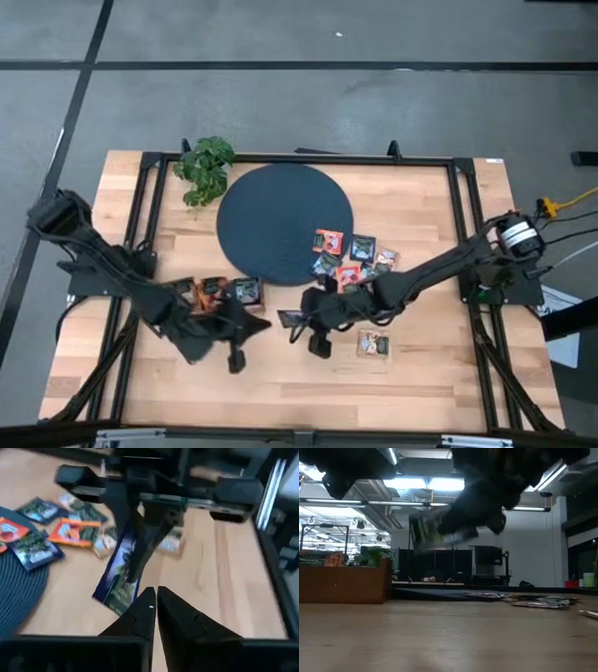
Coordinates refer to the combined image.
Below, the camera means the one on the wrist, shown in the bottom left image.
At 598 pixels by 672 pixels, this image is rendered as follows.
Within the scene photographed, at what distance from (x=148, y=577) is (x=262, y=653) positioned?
11.24 inches

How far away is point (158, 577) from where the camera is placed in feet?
1.068

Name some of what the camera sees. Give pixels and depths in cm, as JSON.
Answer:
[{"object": "tea sachets", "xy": [36, 549], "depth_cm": 30.2}]

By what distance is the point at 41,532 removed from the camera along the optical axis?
33.2 centimetres

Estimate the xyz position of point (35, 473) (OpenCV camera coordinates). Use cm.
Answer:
(-28.8, -21.9, 48.5)

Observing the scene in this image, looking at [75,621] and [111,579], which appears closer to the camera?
[111,579]

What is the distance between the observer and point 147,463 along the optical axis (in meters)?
0.176

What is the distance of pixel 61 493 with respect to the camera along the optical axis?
1.455 ft

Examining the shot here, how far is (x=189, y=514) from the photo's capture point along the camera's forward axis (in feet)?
1.612

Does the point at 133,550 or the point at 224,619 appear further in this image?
the point at 224,619

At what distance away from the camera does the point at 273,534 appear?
0.612 m

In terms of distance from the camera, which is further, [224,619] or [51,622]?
[224,619]

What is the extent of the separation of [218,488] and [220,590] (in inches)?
8.20

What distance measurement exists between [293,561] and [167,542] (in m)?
0.477

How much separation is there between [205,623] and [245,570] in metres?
0.351

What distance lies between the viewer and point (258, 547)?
1.461ft

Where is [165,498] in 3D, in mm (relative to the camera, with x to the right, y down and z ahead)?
(14, -56, 186)

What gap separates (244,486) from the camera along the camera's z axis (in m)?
0.160
